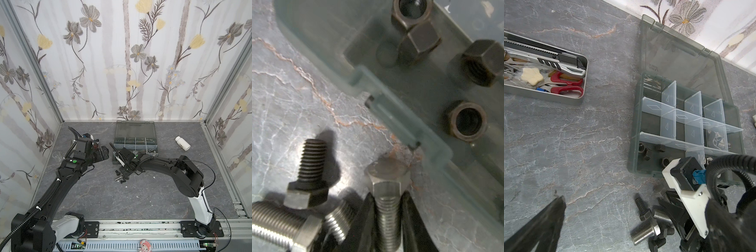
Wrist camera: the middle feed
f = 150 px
Please say distance from gripper finger tip until the black screw located at x=309, y=173.
0.050 metres.

The thick silver screw located at x=275, y=226: how do the jaws need to move on all three axes to get there?
0.066 metres to the left, 0.005 metres down, 0.012 metres back.

